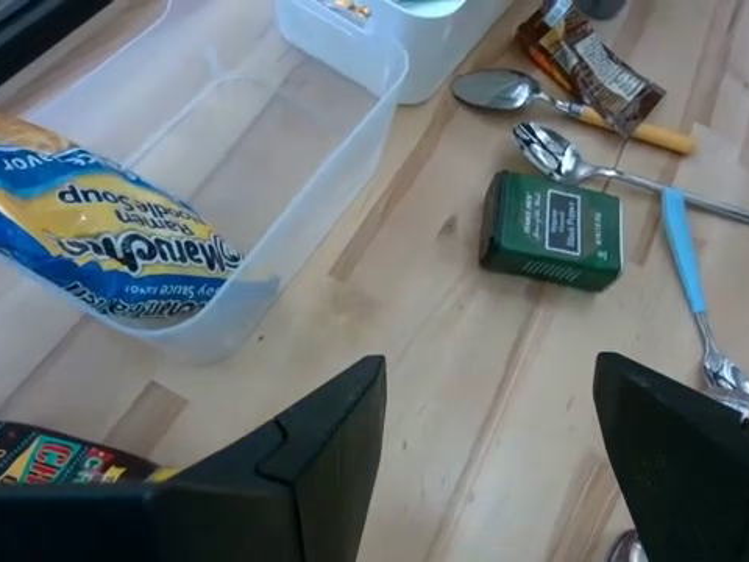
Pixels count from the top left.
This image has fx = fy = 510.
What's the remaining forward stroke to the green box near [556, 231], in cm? 19.8 centimetres.
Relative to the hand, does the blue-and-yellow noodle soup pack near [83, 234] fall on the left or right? Left.
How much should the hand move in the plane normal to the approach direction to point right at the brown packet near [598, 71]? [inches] Right: 4.2 inches; up: 3.1 inches.
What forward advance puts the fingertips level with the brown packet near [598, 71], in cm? 33.1 centimetres.
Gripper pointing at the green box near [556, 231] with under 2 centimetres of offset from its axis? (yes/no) No.
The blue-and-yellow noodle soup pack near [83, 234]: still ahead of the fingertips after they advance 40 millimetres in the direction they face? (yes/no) Yes.
